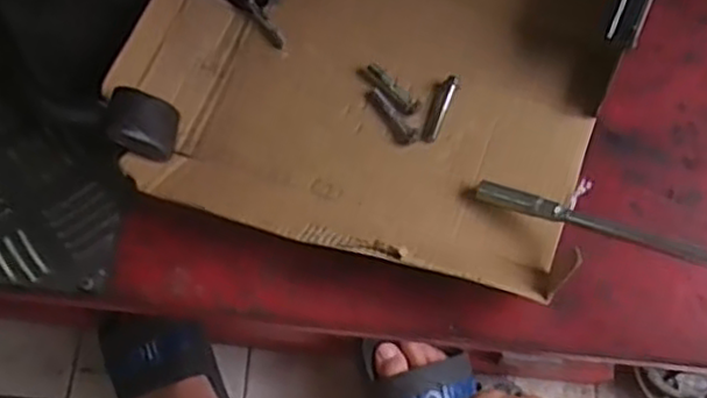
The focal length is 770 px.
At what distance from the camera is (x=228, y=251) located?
1.373 feet

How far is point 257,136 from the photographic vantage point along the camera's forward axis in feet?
1.468

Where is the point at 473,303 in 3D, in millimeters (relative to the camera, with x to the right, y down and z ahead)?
(64, 56, 408)

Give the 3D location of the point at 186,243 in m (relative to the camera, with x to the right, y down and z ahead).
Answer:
(-0.091, 0.025, 0.420)

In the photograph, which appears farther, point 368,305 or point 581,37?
point 581,37

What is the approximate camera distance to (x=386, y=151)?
44.4cm

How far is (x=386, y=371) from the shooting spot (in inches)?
28.98

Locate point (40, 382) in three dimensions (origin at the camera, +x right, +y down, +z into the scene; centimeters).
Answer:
(-35.1, 20.6, 85.6)

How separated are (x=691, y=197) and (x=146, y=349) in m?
0.537

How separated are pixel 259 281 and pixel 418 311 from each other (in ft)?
0.290

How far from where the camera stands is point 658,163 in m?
0.438

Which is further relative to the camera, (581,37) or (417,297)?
(581,37)

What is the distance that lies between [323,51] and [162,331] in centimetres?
40.3

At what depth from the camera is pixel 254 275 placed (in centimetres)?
41.8

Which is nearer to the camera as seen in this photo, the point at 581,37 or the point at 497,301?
the point at 497,301

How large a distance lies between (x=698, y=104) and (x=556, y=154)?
0.093 metres

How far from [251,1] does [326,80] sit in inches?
2.63

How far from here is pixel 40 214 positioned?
43.3 centimetres

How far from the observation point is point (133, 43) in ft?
1.457

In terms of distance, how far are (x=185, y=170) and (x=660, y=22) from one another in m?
0.298

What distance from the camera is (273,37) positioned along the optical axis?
46.4 cm
